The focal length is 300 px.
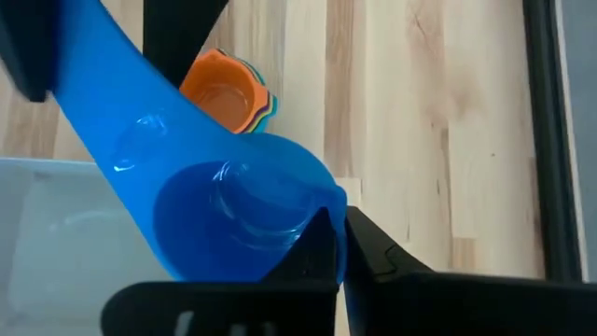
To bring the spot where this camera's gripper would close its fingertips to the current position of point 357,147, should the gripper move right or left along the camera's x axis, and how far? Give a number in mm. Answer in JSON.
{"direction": "right", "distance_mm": 46}

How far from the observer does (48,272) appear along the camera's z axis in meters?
0.272

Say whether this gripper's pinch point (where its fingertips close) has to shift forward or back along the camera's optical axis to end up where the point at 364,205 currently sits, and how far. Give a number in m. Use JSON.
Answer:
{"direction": "forward", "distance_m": 0.193}

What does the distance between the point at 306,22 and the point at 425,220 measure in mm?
246

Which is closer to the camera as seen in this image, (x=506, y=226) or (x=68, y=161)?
(x=68, y=161)

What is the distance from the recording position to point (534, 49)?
34.2 cm

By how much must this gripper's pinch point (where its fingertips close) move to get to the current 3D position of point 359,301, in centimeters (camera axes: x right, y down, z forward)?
(0.3, 1.2, -3.7)

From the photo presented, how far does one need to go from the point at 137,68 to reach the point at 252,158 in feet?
0.139

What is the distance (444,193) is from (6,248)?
417 millimetres

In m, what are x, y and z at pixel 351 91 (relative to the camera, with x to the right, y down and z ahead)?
(0.052, -0.084, 0.322)

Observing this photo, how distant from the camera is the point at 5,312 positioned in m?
0.258

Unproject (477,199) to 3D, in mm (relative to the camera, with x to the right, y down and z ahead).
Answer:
(180, 29, 310)

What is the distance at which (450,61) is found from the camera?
0.336 meters

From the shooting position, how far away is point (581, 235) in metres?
0.299

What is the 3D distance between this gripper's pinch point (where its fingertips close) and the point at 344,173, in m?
0.201

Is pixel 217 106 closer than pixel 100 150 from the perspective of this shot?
No

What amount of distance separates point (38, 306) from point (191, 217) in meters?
0.271

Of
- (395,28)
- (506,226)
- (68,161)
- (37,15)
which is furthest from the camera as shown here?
(395,28)

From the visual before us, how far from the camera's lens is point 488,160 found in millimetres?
318

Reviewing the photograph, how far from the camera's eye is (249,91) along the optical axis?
0.269m

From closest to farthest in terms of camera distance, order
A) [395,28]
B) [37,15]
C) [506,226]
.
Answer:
1. [37,15]
2. [506,226]
3. [395,28]

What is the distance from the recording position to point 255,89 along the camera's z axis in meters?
0.256

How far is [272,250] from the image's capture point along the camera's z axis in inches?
4.52

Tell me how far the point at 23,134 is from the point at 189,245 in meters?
0.306

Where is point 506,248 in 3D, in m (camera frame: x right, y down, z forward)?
(0.205, 0.078, 0.303)

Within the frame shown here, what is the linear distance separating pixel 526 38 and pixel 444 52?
10.3cm
